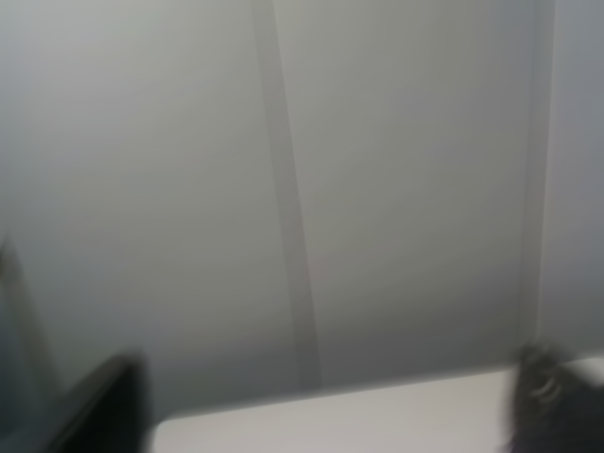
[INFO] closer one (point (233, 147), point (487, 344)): point (233, 147)
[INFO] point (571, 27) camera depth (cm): 77
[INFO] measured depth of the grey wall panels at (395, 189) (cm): 84
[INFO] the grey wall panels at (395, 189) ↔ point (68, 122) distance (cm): 46
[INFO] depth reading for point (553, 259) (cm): 92
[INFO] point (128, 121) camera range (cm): 76
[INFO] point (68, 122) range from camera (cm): 76
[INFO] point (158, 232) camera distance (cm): 83
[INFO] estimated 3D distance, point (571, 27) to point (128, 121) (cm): 60
